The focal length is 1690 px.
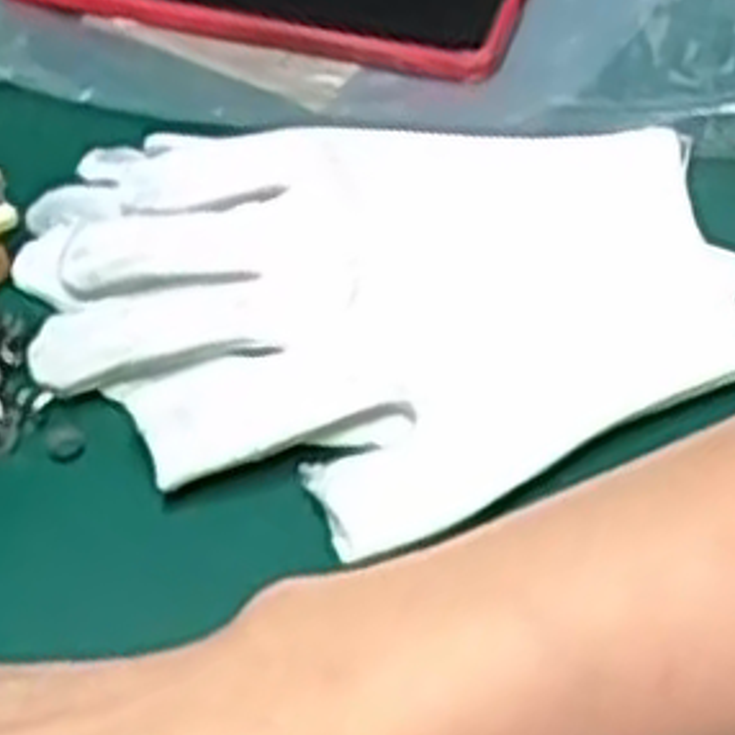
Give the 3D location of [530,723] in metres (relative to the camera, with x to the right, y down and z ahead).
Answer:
(0.028, 0.061, 0.301)

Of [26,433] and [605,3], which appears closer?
[26,433]

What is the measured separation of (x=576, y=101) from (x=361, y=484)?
0.457ft

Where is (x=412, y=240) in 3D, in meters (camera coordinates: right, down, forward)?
(0.011, -0.032, 0.432)

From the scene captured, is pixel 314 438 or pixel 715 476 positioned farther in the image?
pixel 314 438

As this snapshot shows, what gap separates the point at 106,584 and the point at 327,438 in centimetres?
6.1

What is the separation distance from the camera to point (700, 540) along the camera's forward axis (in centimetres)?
31.4

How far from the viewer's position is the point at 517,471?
39.3 centimetres

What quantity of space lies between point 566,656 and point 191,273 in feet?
0.555

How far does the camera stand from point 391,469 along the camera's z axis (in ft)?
1.298

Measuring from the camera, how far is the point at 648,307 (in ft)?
1.380

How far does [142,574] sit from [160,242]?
0.309ft

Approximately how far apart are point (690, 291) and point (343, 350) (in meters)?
0.088

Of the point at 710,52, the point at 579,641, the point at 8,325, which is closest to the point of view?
the point at 579,641

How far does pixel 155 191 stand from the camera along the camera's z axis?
448 mm

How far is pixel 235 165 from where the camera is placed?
448 mm

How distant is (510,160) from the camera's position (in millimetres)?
444

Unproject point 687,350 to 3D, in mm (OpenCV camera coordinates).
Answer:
(77, -4, 411)

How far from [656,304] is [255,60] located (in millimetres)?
153

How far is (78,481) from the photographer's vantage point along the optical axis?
1.322 feet

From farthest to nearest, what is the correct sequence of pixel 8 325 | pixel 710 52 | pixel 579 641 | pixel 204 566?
pixel 710 52
pixel 8 325
pixel 204 566
pixel 579 641

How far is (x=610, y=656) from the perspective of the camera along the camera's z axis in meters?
0.306

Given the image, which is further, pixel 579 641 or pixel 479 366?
pixel 479 366
